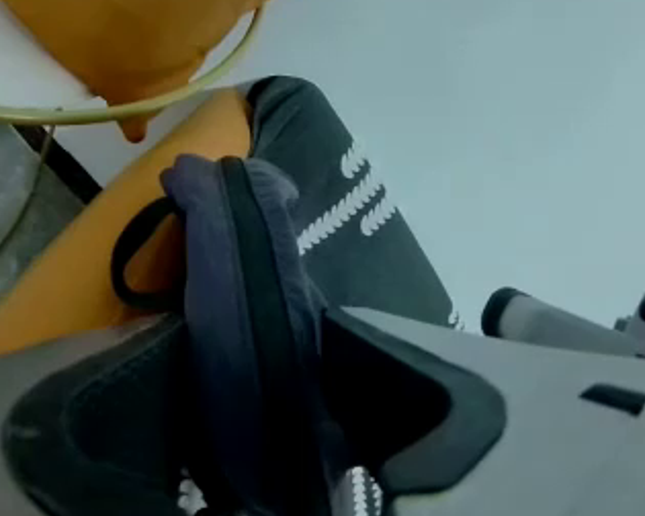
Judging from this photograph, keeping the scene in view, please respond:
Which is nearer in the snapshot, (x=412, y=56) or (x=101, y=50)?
(x=101, y=50)

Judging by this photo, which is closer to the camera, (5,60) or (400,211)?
(5,60)

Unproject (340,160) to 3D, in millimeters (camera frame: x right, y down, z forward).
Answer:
(37, -171, 539)

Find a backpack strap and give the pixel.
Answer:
[242, 318]

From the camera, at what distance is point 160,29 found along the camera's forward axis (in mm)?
214

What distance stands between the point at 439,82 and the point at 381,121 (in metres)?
0.136

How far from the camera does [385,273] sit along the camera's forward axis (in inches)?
28.55

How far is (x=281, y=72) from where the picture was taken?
47.1cm

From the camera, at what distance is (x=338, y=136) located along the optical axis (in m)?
0.519

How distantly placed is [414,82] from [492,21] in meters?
0.199

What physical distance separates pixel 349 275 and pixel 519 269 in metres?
0.581

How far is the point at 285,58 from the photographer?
0.454 m

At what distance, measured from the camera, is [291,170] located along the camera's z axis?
51.2 cm

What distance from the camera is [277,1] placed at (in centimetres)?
38.1

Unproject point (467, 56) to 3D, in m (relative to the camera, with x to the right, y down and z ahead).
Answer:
(0.297, -0.358, 0.495)

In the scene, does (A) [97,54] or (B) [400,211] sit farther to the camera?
(B) [400,211]

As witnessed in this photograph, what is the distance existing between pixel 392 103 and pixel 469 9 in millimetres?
232

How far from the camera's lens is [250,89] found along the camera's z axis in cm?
45.7
